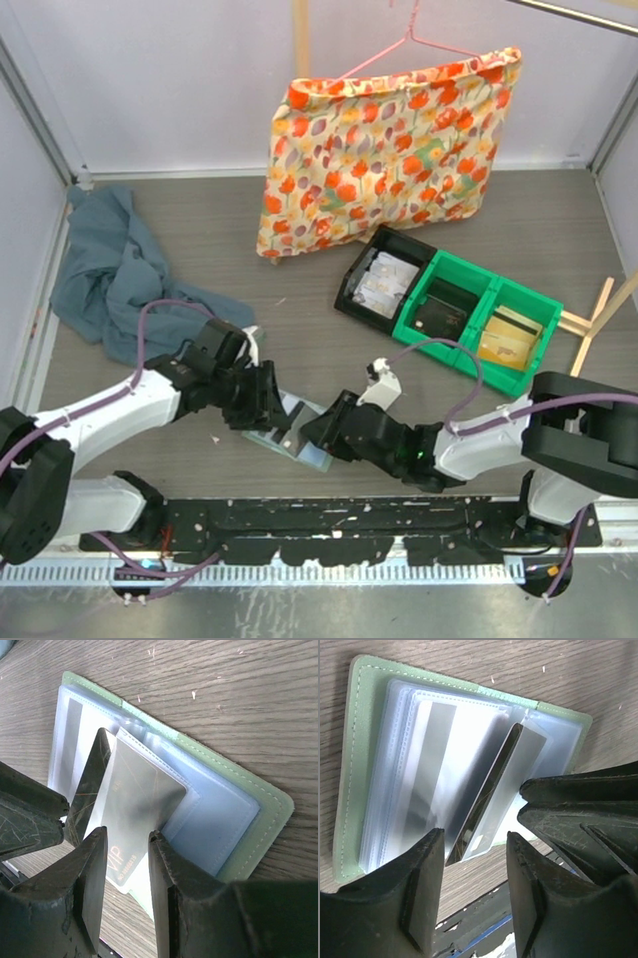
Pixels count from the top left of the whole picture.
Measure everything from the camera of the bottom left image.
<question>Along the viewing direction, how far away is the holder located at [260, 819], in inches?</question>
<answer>4.4 in</answer>
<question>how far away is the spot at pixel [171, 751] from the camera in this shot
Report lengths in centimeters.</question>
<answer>13.0 cm</answer>
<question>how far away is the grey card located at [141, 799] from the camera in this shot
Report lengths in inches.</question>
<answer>5.7 in</answer>
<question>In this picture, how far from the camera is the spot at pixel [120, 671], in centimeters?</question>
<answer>15.6 cm</answer>
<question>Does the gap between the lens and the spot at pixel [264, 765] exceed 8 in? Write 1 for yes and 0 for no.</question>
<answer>0</answer>
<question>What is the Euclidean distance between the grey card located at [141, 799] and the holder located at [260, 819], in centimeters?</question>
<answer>5.7 cm</answer>
